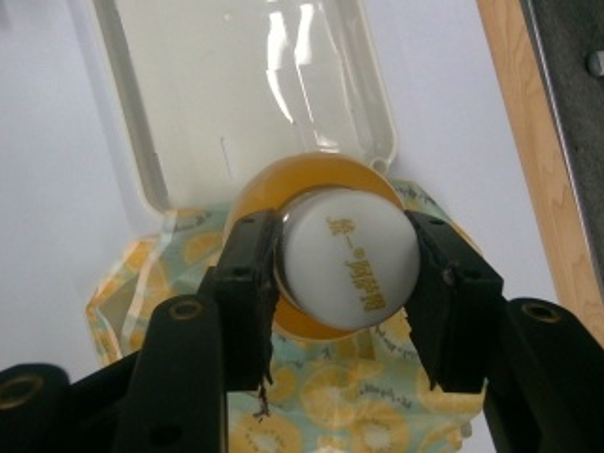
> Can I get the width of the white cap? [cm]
3.1cm
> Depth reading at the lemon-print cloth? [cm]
28.4cm
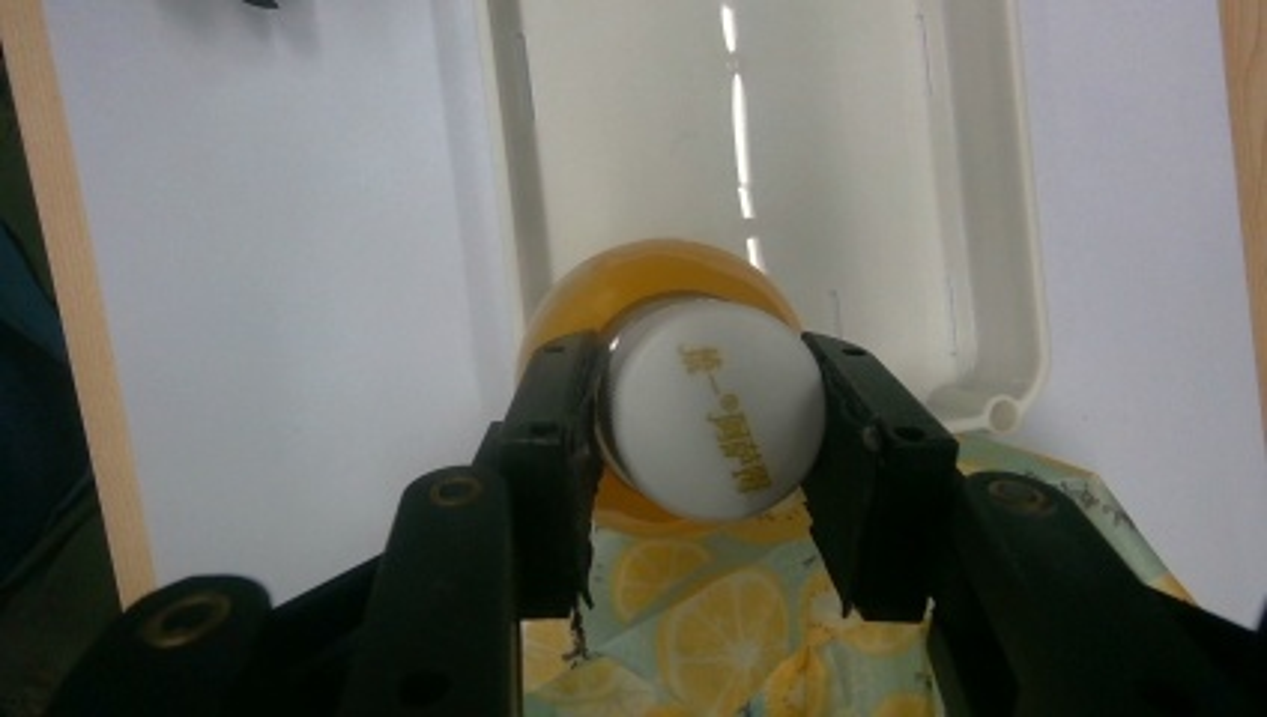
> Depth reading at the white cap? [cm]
9.0cm
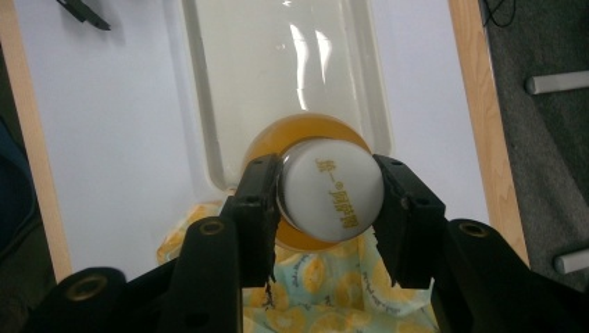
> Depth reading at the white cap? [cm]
9.0cm
